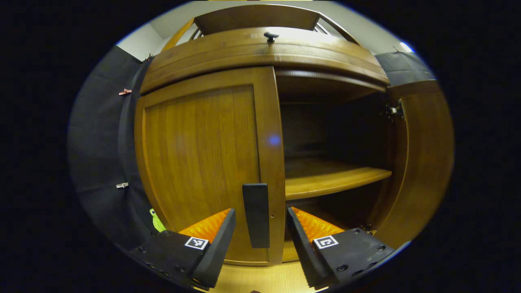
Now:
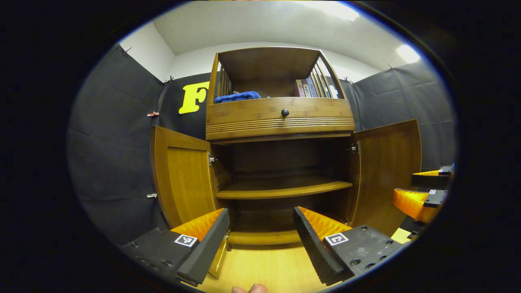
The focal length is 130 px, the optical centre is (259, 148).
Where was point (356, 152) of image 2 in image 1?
[400, 117]
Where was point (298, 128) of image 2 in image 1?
[296, 58]
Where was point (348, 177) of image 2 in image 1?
[382, 161]
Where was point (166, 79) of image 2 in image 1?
[145, 58]
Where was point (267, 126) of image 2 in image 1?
[236, 54]
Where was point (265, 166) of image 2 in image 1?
hidden
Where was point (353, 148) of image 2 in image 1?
[393, 110]
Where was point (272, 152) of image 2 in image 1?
hidden
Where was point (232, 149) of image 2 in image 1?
hidden
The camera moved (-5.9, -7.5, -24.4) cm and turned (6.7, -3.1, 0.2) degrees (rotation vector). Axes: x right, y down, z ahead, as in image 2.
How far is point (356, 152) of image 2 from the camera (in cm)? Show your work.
In image 1: (400, 117)
Lens distortion: too large to triangulate
Depth by eye ≈ 37.0 cm
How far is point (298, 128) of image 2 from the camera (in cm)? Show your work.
In image 1: (296, 58)
Lens distortion: too large to triangulate
Depth by eye ≈ 41.9 cm
